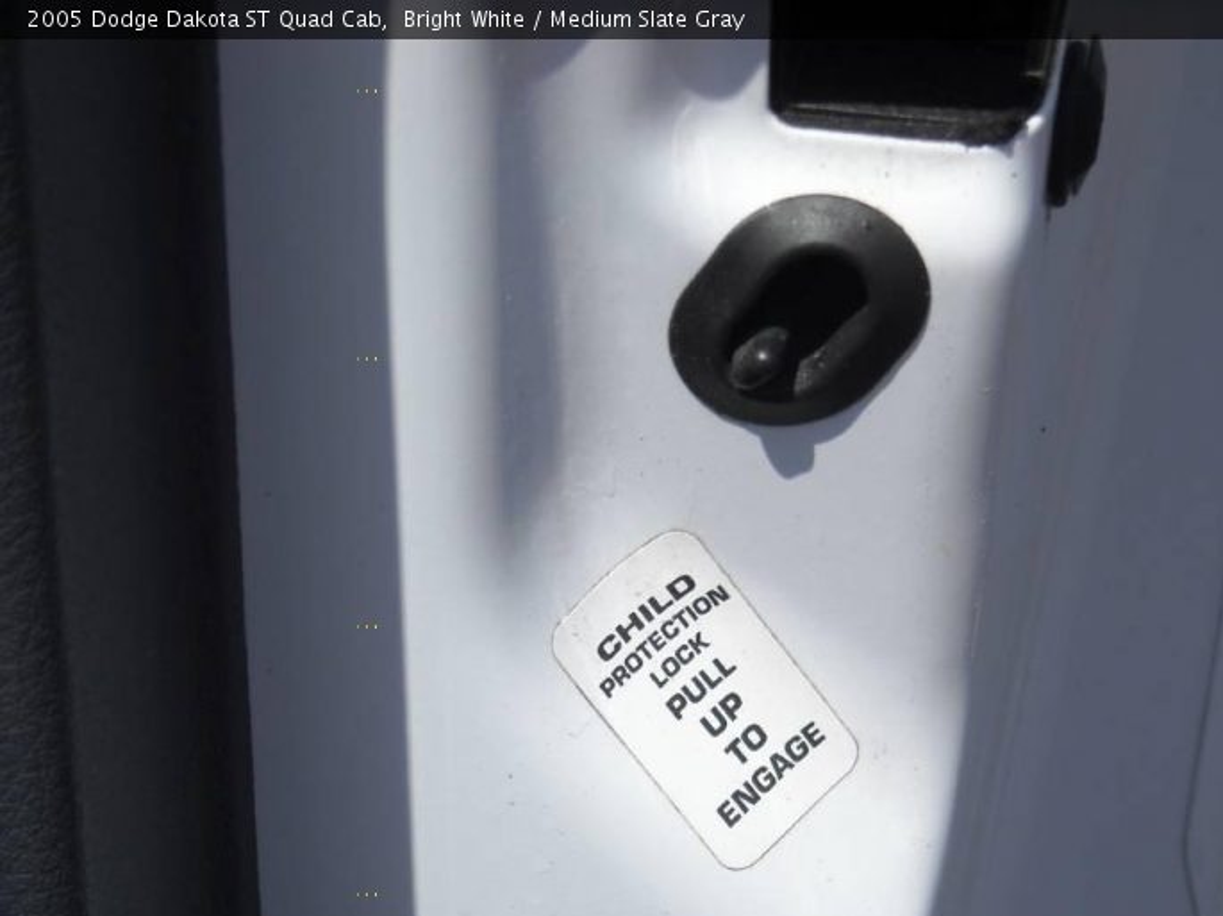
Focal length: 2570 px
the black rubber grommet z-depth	39.4 cm
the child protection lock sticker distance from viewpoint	40.8 cm
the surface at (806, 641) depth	40.5 cm
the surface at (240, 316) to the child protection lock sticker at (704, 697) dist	9.4 cm
